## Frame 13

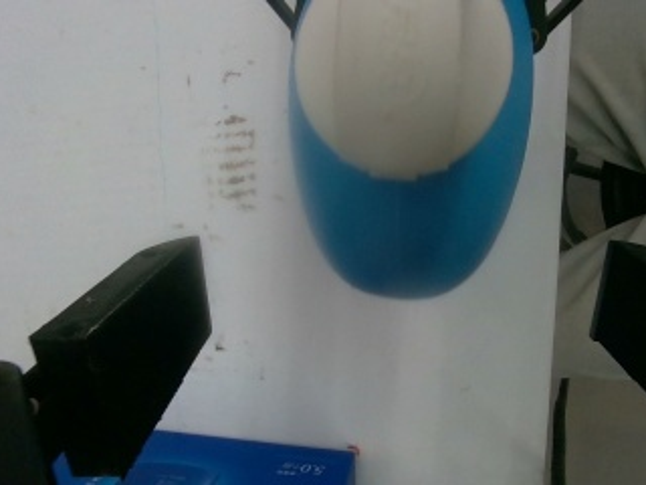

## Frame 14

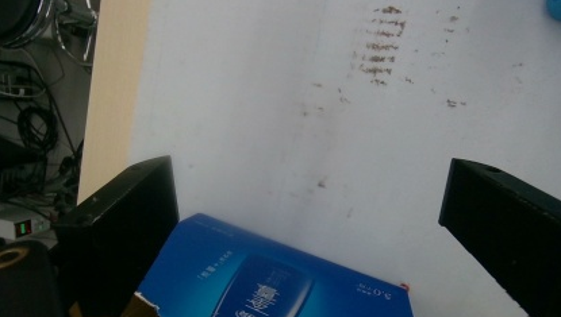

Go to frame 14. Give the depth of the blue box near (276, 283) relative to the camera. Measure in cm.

24.8

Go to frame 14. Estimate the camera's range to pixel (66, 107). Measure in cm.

121.5

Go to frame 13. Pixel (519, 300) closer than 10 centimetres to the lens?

No

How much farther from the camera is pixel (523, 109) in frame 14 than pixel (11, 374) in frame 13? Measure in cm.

19.1

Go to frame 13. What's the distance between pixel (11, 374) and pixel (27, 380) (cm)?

0.3

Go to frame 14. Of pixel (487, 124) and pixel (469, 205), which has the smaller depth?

pixel (469, 205)

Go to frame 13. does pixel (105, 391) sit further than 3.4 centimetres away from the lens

Yes

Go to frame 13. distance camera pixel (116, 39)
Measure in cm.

35.1

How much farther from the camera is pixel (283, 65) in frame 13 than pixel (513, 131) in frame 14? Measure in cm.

6.5

